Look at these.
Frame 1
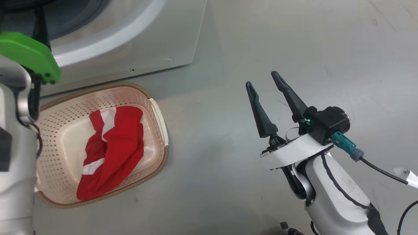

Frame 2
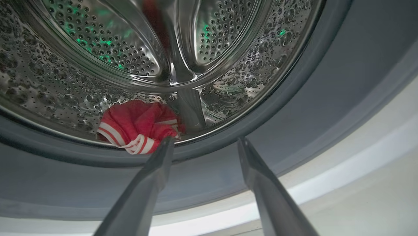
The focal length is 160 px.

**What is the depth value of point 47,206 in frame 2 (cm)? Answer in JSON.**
{"answer_cm": 13.0}

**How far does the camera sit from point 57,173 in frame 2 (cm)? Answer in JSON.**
{"answer_cm": 15.8}

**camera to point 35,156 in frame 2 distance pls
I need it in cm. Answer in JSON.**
{"answer_cm": 15.5}

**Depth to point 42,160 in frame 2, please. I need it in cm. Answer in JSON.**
{"answer_cm": 15.8}

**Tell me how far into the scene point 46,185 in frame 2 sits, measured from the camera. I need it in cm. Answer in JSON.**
{"answer_cm": 14.2}

